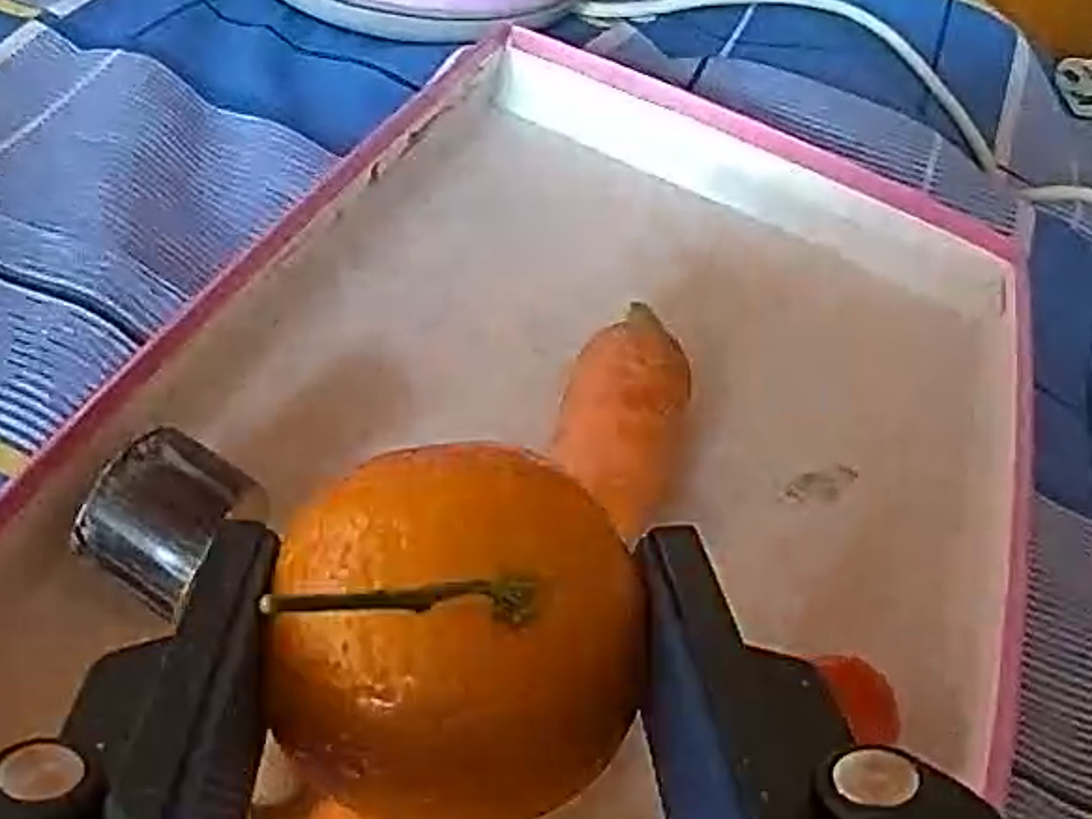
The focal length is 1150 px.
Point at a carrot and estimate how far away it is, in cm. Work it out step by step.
Position in the image: (622, 413)
Endpoints: (560, 403), (681, 435)
Span in the image = sqrt((681 - 560)^2 + (435 - 403)^2) = 125 px
Actual span ≈ 2.8 cm
Depth = focal length * actual span / span in the image = 1150 * 2.8 / 125 = 25.8 cm
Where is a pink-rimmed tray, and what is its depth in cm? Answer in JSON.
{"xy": [851, 319], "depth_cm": 33.0}
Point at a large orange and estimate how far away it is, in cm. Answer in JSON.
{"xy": [465, 716], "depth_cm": 9.5}
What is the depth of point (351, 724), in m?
0.10
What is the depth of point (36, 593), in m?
0.20
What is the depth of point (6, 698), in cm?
18.4
